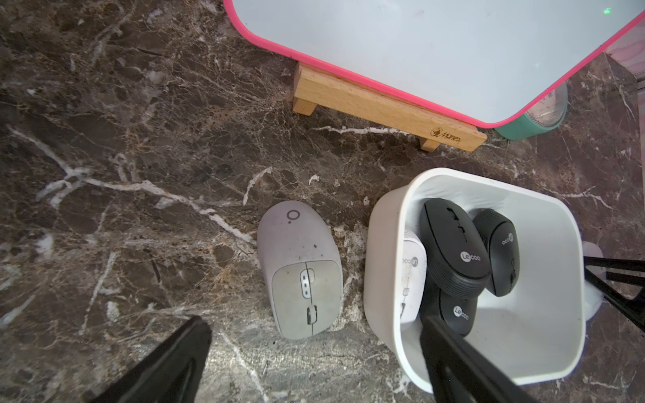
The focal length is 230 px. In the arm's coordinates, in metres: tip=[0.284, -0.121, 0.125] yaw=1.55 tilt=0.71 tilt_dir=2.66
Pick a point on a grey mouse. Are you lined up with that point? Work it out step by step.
Grey mouse: pixel (299, 256)
Where the gripper would land, going straight down: (278, 289)
Error right in the image ≈ 0.014 m
Error up in the image ≈ 0.022 m
Image right, in the arm's axes = (cos(yaw), sin(yaw)) = (cos(1.55), sin(1.55)) = (0.021, 1.000)
Image up, in the arm's axes = (-sin(yaw), cos(yaw)) = (-1.000, 0.021)
Move = error right × image right + error up × image up = 0.014 × (0.021, 1.000) + 0.022 × (-1.000, 0.021) = (-0.022, 0.014) m
Target = tip + move = (0.284, -0.121) + (-0.022, 0.014) = (0.262, -0.107) m
Length of the move = √((-0.022)² + 0.014²) = 0.026 m
Lined up (within 0.02 m)? 0.026 ≥ 0.02, so no
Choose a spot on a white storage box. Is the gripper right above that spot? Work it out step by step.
White storage box: pixel (527, 333)
Where the gripper would land, going straight down: (278, 289)
Error right in the image ≈ 0.299 m
Error up in the image ≈ -0.071 m
Image right, in the arm's axes = (cos(yaw), sin(yaw)) = (cos(1.55), sin(1.55)) = (0.021, 1.000)
Image up, in the arm's axes = (-sin(yaw), cos(yaw)) = (-1.000, 0.021)
Move = error right × image right + error up × image up = 0.299 × (0.021, 1.000) + (-0.071) × (-1.000, 0.021) = (0.077, 0.298) m
Target = tip + move = (0.284, -0.121) + (0.077, 0.298) = (0.361, 0.177) m
Length of the move = √(0.077² + 0.298²) = 0.308 m
Lined up (within 0.02 m)? 0.308 ≥ 0.02, so no
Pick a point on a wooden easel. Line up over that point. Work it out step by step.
Wooden easel: pixel (319, 88)
Where the gripper would land, going straight down: (278, 289)
Error right in the image ≈ 0.021 m
Error up in the image ≈ 0.137 m
Image right, in the arm's axes = (cos(yaw), sin(yaw)) = (cos(1.55), sin(1.55)) = (0.021, 1.000)
Image up, in the arm's axes = (-sin(yaw), cos(yaw)) = (-1.000, 0.021)
Move = error right × image right + error up × image up = 0.021 × (0.021, 1.000) + 0.137 × (-1.000, 0.021) = (-0.137, 0.024) m
Target = tip + move = (0.284, -0.121) + (-0.137, 0.024) = (0.147, -0.097) m
Length of the move = √((-0.137)² + 0.024²) = 0.139 m
Lined up before moving (within 0.02 m)? 0.139 ≥ 0.02, so no
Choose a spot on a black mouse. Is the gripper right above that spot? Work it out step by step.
Black mouse: pixel (496, 228)
Where the gripper would land, going straight down: (278, 289)
Error right in the image ≈ 0.246 m
Error up in the image ≈ 0.044 m
Image right, in the arm's axes = (cos(yaw), sin(yaw)) = (cos(1.55), sin(1.55)) = (0.021, 1.000)
Image up, in the arm's axes = (-sin(yaw), cos(yaw)) = (-1.000, 0.021)
Move = error right × image right + error up × image up = 0.246 × (0.021, 1.000) + 0.044 × (-1.000, 0.021) = (-0.039, 0.247) m
Target = tip + move = (0.284, -0.121) + (-0.039, 0.247) = (0.245, 0.126) m
Length of the move = √((-0.039)² + 0.247²) = 0.250 m
Lined up (within 0.02 m)? 0.250 ≥ 0.02, so no
